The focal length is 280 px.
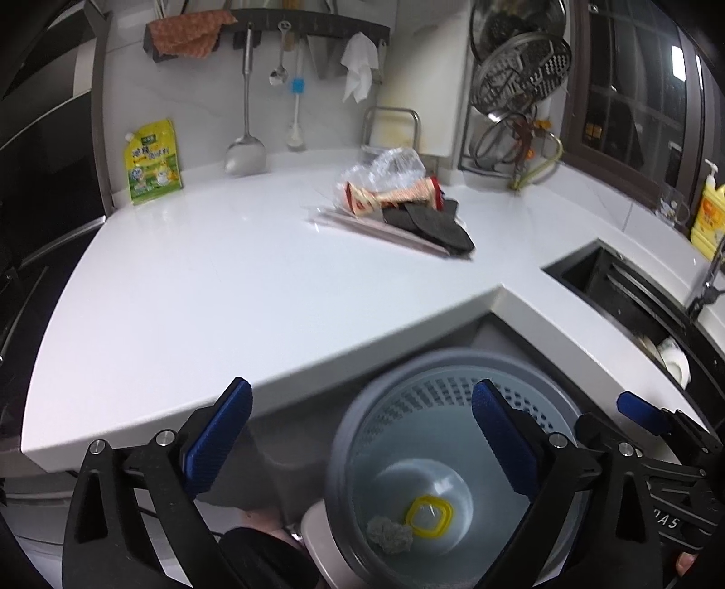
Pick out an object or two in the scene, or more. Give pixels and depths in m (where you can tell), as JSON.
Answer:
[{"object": "yellow-green pouch", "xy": [151, 161], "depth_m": 0.413}, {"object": "dish rack", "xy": [517, 91], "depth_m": 0.434}, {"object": "grey crumpled wad", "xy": [389, 534], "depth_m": 0.287}, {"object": "clear plastic bag", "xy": [389, 170]}, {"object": "red-and-cream wrapper", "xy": [399, 196], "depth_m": 0.305}, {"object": "yellow ring-shaped lid", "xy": [428, 517]}]

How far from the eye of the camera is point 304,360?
0.574 feet

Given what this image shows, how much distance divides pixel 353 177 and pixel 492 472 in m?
0.46

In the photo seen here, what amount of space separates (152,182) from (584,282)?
987mm

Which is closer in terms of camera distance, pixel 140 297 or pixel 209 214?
pixel 140 297

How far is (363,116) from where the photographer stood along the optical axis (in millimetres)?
640

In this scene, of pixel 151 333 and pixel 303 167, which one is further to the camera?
pixel 303 167

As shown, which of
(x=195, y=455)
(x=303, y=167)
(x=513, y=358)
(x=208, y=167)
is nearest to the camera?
(x=195, y=455)

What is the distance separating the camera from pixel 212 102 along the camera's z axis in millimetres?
430

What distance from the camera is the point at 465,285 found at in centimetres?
26.0

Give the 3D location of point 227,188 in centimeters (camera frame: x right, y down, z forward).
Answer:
(-27.2, -23.1, 47.9)

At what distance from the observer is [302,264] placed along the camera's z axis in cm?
26.5

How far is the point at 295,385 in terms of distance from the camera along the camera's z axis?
176mm

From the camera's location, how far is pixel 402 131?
555mm

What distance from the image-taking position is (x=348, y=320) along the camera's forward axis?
0.21 metres

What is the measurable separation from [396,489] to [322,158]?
0.75m

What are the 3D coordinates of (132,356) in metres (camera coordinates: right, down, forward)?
(-0.174, 0.040, 0.153)

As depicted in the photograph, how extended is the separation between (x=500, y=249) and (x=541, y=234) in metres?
0.18
